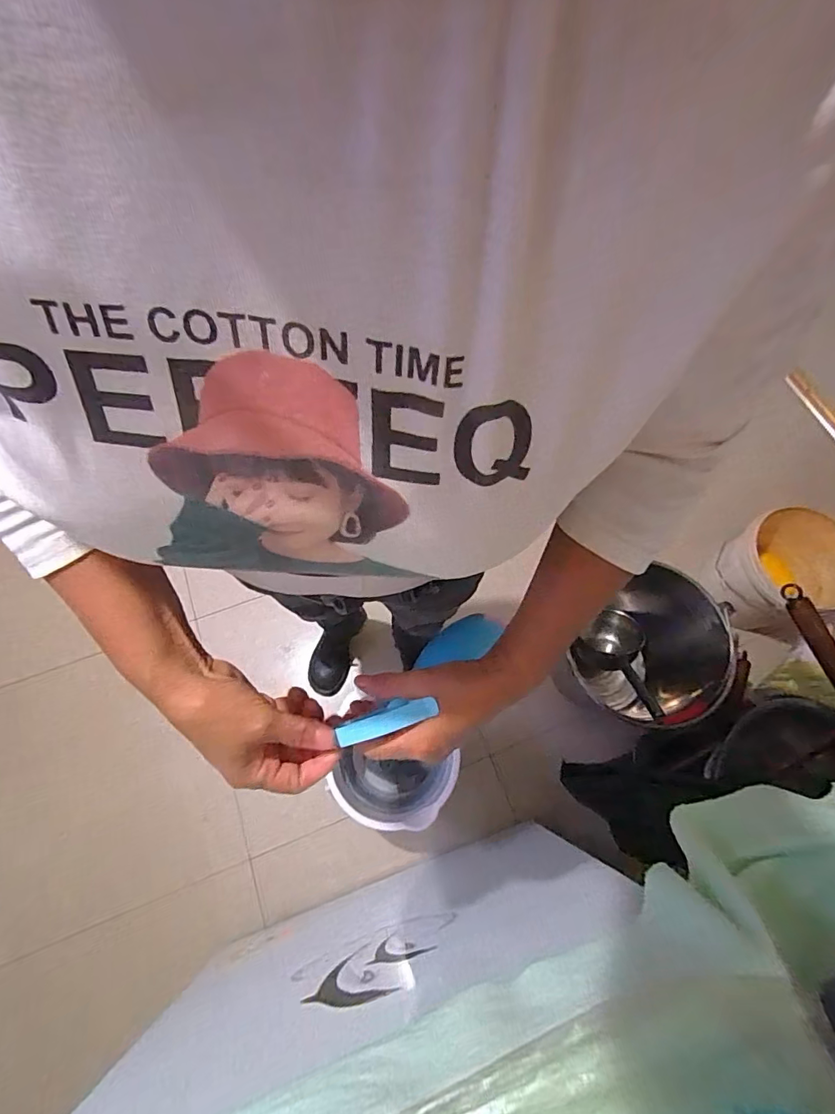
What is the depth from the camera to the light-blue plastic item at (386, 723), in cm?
34.8
